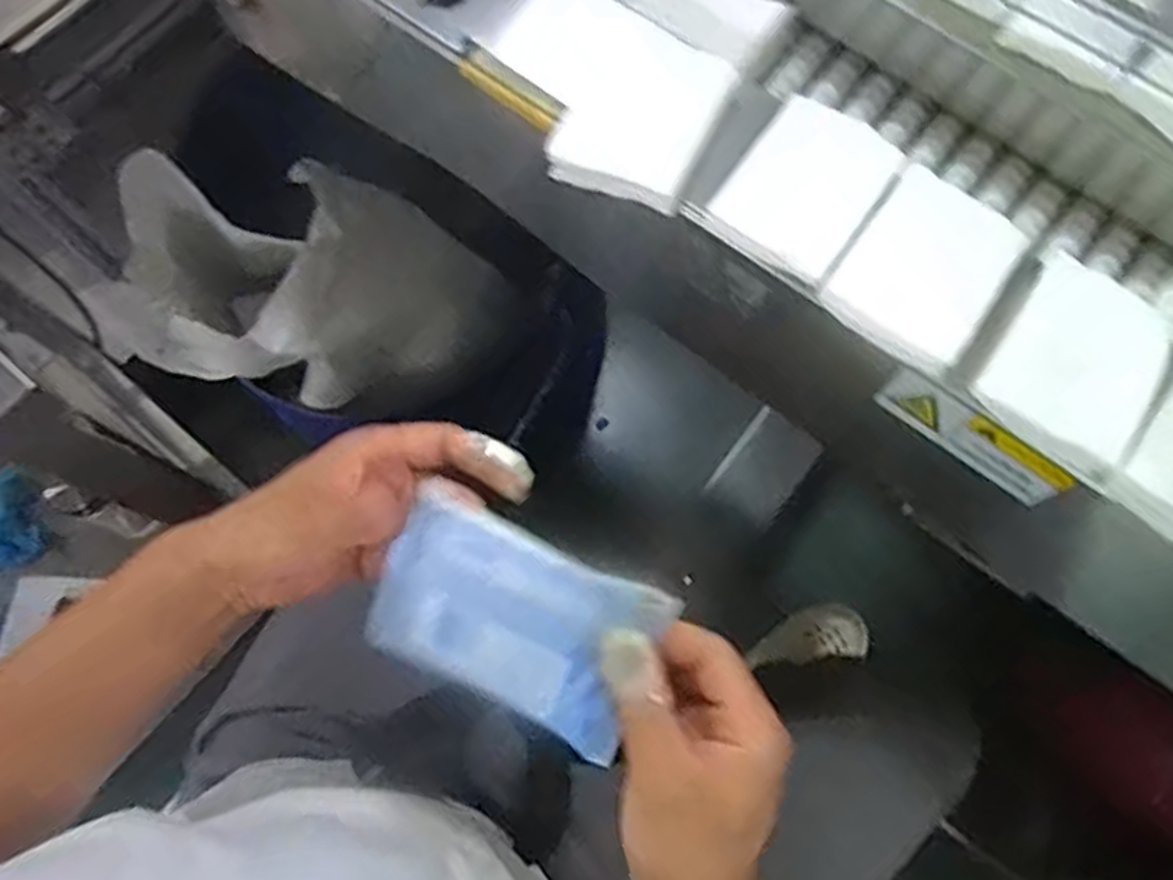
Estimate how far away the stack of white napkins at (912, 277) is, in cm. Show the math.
Edges: (976, 200), (878, 338)
Real span ≈ 9.2 cm
Apparent span = √((976 − 878)² + (338 − 200)²) = 169 px
Focal length ≈ 830 px
Distance from the camera = focal length × real span ÷ apparent span = 830 × 9.2 ÷ 169 = 45.2 cm
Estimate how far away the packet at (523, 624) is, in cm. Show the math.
Edges: (408, 515), (661, 636)
Real span ≈ 13.5 cm
Apparent span = √((661 − 408)² + (636 − 515)²) = 280 px
Distance from the camera = focal length × real span ÷ apparent span = 830 × 13.5 ÷ 280 = 40.0 cm
